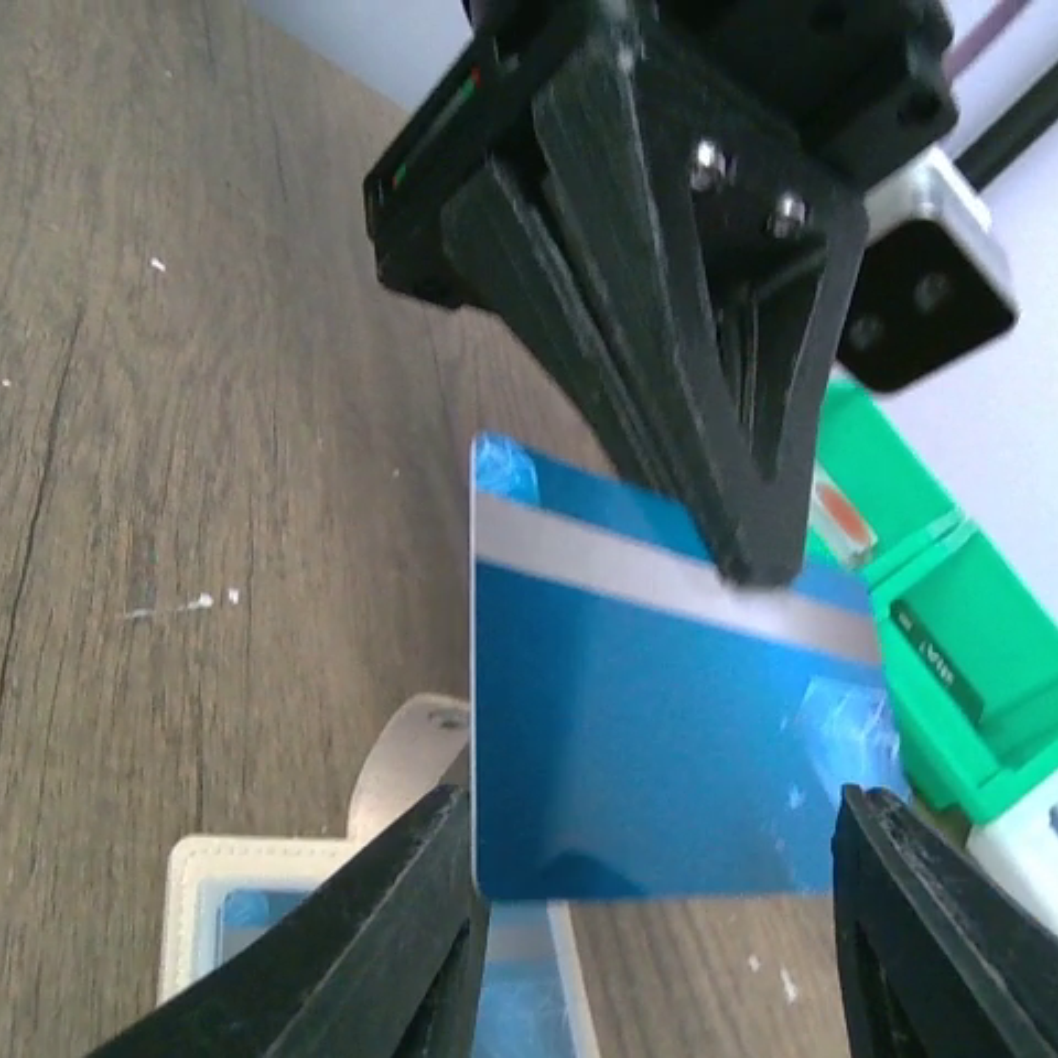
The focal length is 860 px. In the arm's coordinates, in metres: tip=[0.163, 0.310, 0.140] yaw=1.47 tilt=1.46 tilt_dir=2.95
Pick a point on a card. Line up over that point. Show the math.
Card: pixel (653, 706)
Spot straight below the gripper: (639, 855)
Gap right in the image ≈ -0.004 m
Gap up in the image ≈ 0.017 m
Image right, in the arm's axes = (cos(yaw), sin(yaw)) = (cos(1.47), sin(1.47)) = (0.101, 0.995)
Image up, in the arm's axes = (-sin(yaw), cos(yaw)) = (-0.995, 0.101)
Move = gap right × image right + gap up × image up = -0.004 × (0.101, 0.995) + 0.017 × (-0.995, 0.101) = (-0.017, -0.002) m
Target = tip + move = (0.163, 0.310) + (-0.017, -0.002) = (0.146, 0.308) m
Length of the move = √((-0.017)² + (-0.002)²) = 0.017 m
Lined up to begin with (within 0.02 m)? 0.017 < 0.02, so yes
